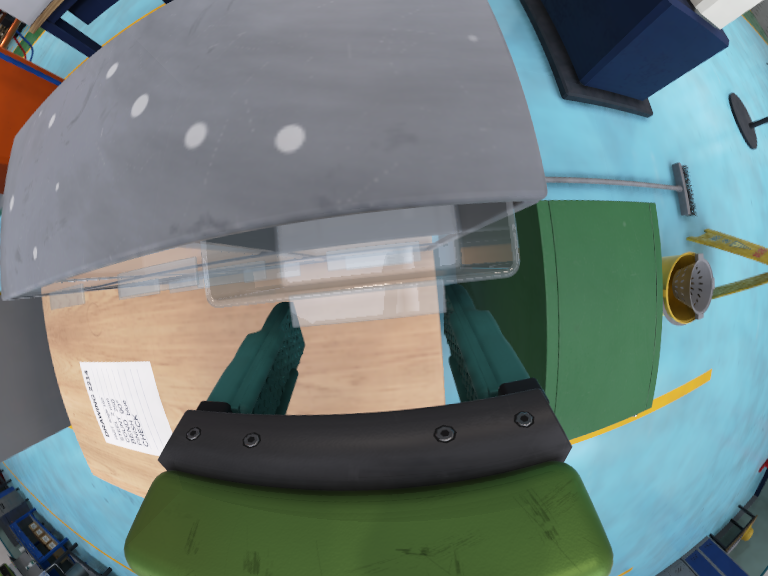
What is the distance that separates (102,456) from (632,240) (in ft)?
4.186

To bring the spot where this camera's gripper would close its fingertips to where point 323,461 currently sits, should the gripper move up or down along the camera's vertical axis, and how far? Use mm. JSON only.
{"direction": "down", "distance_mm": 20}

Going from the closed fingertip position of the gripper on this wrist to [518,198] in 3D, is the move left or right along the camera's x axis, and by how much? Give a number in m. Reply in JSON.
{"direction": "right", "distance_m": 0.052}

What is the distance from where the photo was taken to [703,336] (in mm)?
980

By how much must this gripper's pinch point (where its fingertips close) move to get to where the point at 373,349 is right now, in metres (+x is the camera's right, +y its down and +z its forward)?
(-0.007, 0.068, 0.244)

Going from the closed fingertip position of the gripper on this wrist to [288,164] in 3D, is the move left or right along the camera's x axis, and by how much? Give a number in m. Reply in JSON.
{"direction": "left", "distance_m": 0.024}

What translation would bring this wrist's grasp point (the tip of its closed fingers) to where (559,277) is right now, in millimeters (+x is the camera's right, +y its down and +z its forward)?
(263, -30, 230)

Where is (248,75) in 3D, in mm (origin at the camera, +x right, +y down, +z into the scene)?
(-52, -82, 86)

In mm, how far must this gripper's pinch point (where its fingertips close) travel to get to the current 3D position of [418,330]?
250

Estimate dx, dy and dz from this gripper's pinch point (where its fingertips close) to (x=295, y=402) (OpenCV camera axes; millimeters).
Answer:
(-124, 154, 253)

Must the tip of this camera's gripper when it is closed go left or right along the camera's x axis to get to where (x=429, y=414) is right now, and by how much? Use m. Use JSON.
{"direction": "right", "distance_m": 0.017}

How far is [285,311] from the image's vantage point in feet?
0.452

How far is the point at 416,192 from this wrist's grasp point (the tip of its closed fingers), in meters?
0.080

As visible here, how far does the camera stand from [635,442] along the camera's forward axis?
102.8cm

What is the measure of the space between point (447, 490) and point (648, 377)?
612 mm

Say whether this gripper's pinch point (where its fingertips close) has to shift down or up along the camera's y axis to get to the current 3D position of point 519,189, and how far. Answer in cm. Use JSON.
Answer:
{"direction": "up", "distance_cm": 4.7}

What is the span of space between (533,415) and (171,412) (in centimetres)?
59.1

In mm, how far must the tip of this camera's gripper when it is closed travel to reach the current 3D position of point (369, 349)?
254

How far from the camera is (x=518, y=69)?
0.937 meters

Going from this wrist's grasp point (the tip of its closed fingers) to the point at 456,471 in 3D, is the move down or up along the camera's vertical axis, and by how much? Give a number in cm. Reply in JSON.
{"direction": "down", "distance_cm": 1.9}
